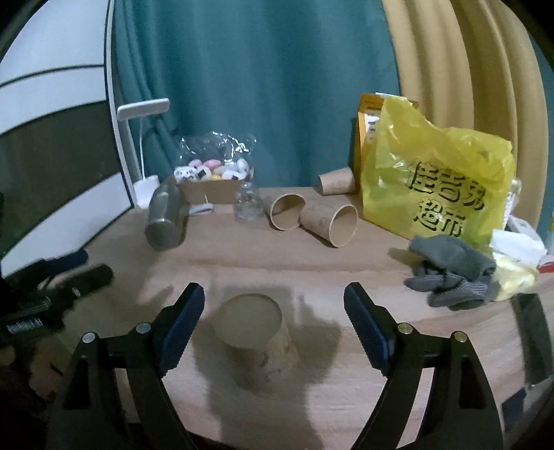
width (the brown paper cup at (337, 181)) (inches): 2
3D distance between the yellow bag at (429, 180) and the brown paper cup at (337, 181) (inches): 9
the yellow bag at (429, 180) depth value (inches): 12
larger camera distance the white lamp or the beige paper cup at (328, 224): white lamp
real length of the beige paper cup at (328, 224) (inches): 4
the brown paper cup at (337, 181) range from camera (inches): 19
